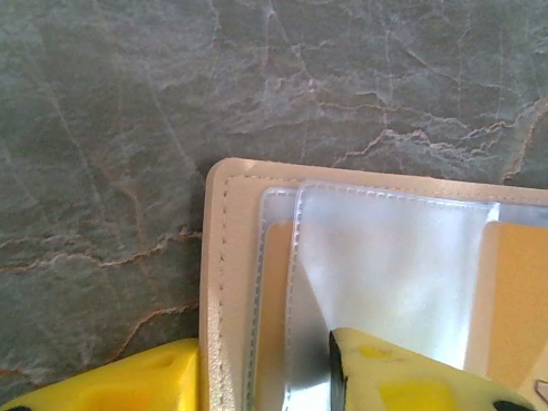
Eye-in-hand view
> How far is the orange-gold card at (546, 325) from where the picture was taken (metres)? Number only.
0.112
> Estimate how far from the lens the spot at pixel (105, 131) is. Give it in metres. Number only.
0.080
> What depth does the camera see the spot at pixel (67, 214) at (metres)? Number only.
0.079
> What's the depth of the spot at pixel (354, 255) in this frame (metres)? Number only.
0.097
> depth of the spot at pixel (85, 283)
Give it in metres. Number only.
0.082
